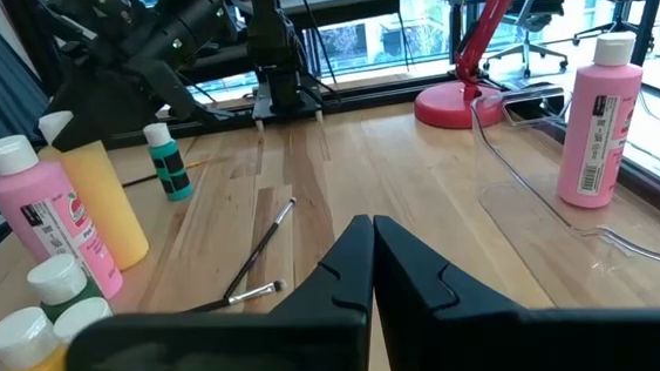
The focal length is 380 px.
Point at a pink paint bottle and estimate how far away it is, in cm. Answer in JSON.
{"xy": [607, 80], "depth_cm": 32.1}
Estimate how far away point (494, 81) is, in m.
0.64
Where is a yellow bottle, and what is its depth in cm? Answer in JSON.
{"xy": [87, 163], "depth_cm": 33.7}
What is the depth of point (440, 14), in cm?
332.6
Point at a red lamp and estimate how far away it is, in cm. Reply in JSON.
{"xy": [443, 100], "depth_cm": 61.6}
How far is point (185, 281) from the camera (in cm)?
36.5
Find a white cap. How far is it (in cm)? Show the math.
Pixel: (8, 152)
Edge pixels: (3, 138), (17, 172)
Span in pixels = √((17 - 3)² + (172 - 138)²) = 37 px
Actual span ≈ 2.8 cm
Distance = focal length · actual span / span in pixels = 380 · 2.8 / 37 = 28.8 cm
